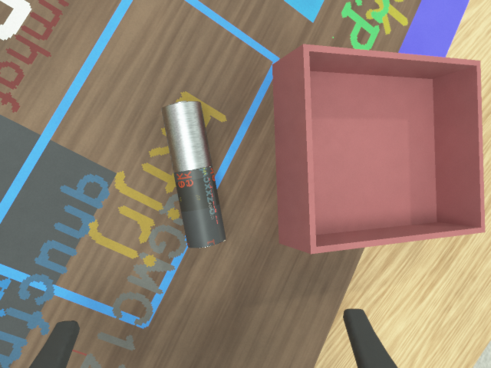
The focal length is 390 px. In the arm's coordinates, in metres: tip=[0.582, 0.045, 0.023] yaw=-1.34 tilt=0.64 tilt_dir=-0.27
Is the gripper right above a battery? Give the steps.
Battery: pixel (193, 173)
Spot straight below the gripper: (179, 280)
Gap right in the image ≈ 0.005 m
Gap up in the image ≈ 0.051 m
Image right, in the arm's axes = (cos(yaw), sin(yaw)) = (cos(-1.34), sin(-1.34)) = (0.229, -0.973)
Image up, in the arm's axes = (-sin(yaw), cos(yaw)) = (0.973, 0.229)
Move = gap right × image right + gap up × image up = 0.005 × (0.229, -0.973) + 0.051 × (0.973, 0.229) = (0.051, 0.007) m
New position = tip + move = (0.582, 0.045) + (0.051, 0.007) = (0.633, 0.052) m
Length of the move = √(0.051² + 0.007²) = 0.051 m
Lined up (within 0.02 m)? 0.051 ≥ 0.02, so no
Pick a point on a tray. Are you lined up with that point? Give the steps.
Tray: pixel (376, 148)
Spot straight below the gripper: (179, 280)
Gap right in the image ≈ 0.117 m
Gap up in the image ≈ 0.063 m
Image right, in the arm's axes = (cos(yaw), sin(yaw)) = (cos(-1.34), sin(-1.34)) = (0.229, -0.973)
Image up, in the arm's axes = (-sin(yaw), cos(yaw)) = (0.973, 0.229)
Move = gap right × image right + gap up × image up = 0.117 × (0.229, -0.973) + 0.063 × (0.973, 0.229) = (0.088, -0.099) m
New position = tip + move = (0.582, 0.045) + (0.088, -0.099) = (0.670, -0.054) m
Length of the move = √(0.088² + (-0.099)²) = 0.132 m
Lined up (within 0.02 m)? 0.132 ≥ 0.02, so no
